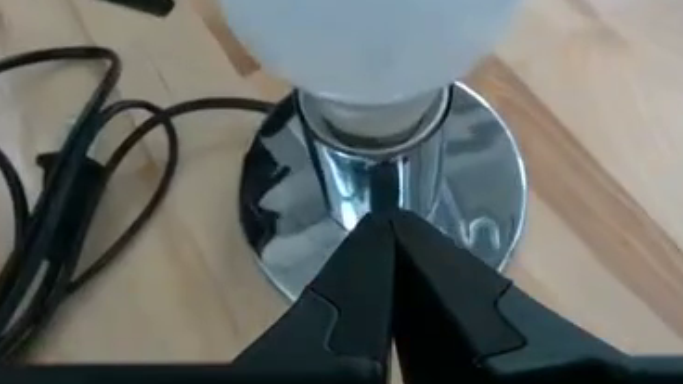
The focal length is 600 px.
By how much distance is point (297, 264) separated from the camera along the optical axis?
8.24 inches

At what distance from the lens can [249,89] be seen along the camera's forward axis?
0.809ft

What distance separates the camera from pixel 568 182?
21.7 centimetres

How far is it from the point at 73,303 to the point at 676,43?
0.249m

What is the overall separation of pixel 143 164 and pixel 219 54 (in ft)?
0.186

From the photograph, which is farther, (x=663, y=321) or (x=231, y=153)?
(x=231, y=153)

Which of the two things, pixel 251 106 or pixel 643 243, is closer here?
pixel 643 243

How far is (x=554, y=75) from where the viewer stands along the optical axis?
9.24 inches

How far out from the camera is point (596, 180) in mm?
216

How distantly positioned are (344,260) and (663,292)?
156 millimetres

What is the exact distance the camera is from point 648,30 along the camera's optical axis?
238 millimetres

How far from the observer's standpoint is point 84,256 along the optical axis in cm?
22.5

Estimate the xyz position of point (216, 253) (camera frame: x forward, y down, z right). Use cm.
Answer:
(22.0, 2.1, -4.5)

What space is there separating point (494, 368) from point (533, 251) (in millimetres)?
157

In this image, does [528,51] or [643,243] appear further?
[528,51]

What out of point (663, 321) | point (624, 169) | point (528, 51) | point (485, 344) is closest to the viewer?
point (485, 344)

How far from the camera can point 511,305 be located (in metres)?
0.072

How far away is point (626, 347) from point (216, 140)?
162 millimetres

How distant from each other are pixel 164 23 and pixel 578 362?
24.7 cm

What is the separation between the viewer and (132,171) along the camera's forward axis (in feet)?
0.778

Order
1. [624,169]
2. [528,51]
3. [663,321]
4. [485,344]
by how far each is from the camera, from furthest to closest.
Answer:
[528,51] > [624,169] > [663,321] > [485,344]

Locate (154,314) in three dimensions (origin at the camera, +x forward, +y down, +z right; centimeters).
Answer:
(21.4, 4.2, -6.4)

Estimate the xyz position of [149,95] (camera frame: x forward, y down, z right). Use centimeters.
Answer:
(25.1, -4.0, -8.0)
